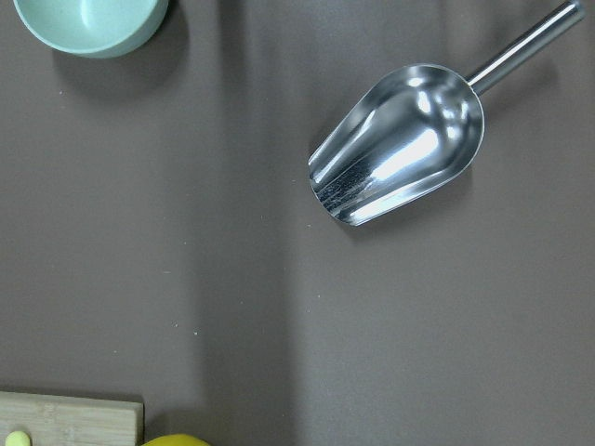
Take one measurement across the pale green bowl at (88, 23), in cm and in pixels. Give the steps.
True size ≈ 10.5 cm
Edge pixels: (28, 29), (157, 29)
Size in pixels = 157 - 28 = 129 px
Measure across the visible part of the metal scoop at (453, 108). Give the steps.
True size ≈ 7.9 cm
Edge pixels: (424, 64), (479, 146)
Size in pixels = √((479 - 424)² + (146 - 64)²) = 99 px
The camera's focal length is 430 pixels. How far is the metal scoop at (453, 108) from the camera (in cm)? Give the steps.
Distance = focal length · true size / size in pixels = 430 · 7.9 / 99 = 34.3 cm
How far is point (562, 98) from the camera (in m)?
0.370
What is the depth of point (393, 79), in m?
0.351
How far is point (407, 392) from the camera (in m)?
0.379
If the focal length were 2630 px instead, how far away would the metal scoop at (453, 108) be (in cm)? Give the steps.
Distance = focal length · true size / size in pixels = 2630 · 7.9 / 99 = 209.9 cm
